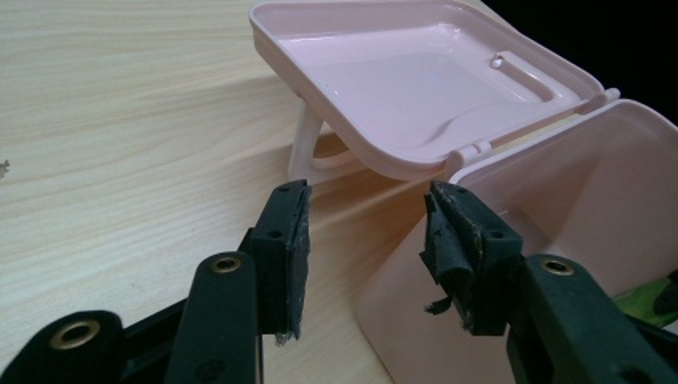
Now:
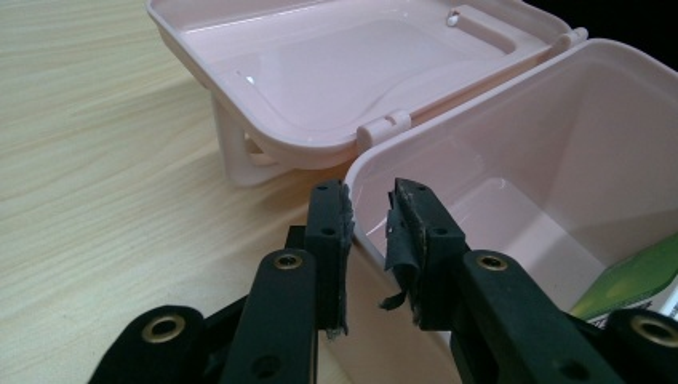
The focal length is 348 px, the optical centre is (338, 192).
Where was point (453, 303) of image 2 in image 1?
on the gripper
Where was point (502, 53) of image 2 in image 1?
[540, 100]
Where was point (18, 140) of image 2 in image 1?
[90, 116]
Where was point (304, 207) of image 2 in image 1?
[346, 212]
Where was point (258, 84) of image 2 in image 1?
[342, 97]
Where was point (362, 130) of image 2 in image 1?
[455, 153]
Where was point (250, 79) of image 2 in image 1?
[336, 92]
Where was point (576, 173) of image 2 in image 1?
[589, 212]
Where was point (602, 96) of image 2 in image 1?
[622, 148]
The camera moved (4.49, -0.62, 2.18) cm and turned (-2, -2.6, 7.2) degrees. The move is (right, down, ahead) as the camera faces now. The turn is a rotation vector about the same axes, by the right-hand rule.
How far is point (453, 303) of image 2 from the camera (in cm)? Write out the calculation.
Same point in image 1: it moves with the camera, so can't triangulate
Estimated depth: about 7.6 cm
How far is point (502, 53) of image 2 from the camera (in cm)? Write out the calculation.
Same point in image 1: (540, 100)
Lens distortion: small
Corrected for the turn = (540, 100) rotated by (2, 2.6, -7.2) degrees = (550, 57)
Parallax in x = 550 - 502 = 48 px
Pixels from centre = 550 - 338 = 212 px
Depth = (focal length * move right - pixels from centre * move ahead) / parallax = (348 * 4.49 - 212 * 2.18) / 48 = (1562.52 - 462.16) / 48 = 1100.36 / 48 = 22.9 cm
